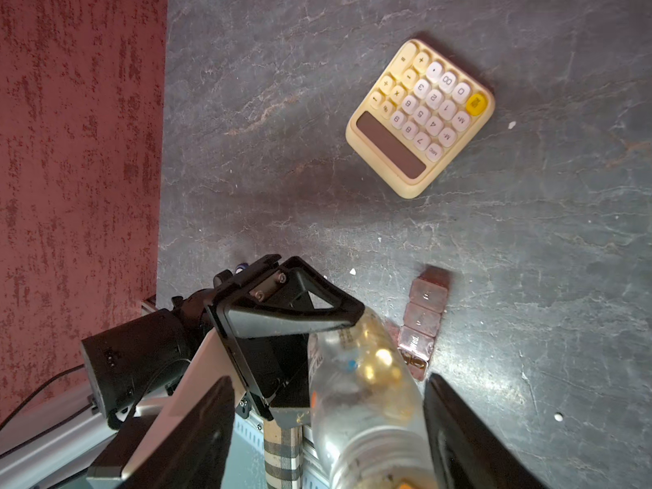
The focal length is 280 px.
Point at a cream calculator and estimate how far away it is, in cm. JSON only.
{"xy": [425, 109], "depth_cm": 30.1}
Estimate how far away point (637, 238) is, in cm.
24.1
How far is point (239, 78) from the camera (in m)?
0.480
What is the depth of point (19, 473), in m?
0.223
